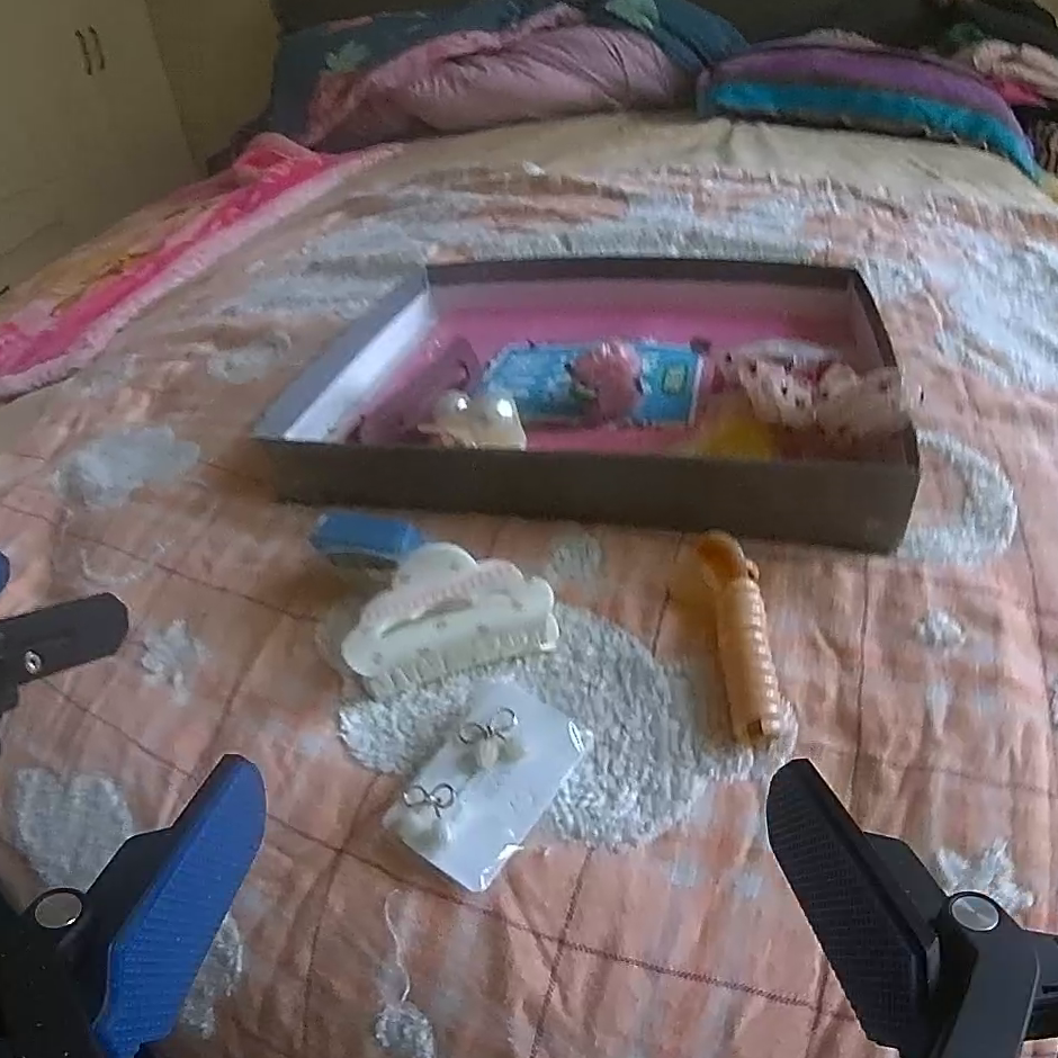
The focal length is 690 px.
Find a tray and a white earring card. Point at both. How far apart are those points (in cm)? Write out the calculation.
Tray: at (367, 370), depth ~ 40.7 cm
White earring card: at (467, 837), depth ~ 19.6 cm
Gap across the image ~ 22.1 cm
Depth gap = 40.7 - 19.6 = 21.1 cm
Distance = sqrt(gap across the image**2 + depth gap**2) = sqrt(22.1**2 + 21.1**2) = 30.6 cm
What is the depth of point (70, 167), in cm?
183.9
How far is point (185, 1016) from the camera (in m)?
0.197
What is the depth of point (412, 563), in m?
0.251
